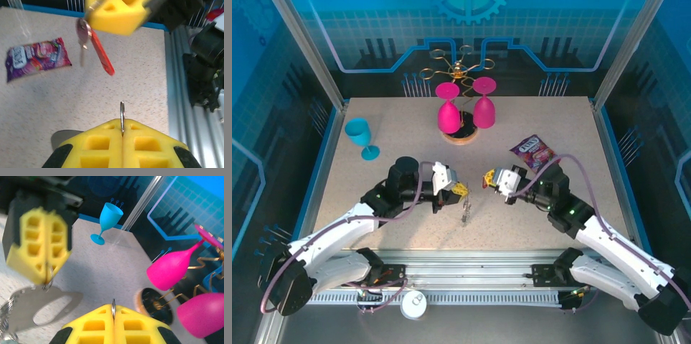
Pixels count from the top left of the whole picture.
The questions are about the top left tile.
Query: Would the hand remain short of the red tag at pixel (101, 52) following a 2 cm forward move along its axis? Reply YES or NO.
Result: YES
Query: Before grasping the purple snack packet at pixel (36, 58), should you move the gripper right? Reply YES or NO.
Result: NO
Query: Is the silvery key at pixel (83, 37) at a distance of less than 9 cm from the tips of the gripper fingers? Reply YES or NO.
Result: YES
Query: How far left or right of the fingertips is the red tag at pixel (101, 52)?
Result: left 0.6 in
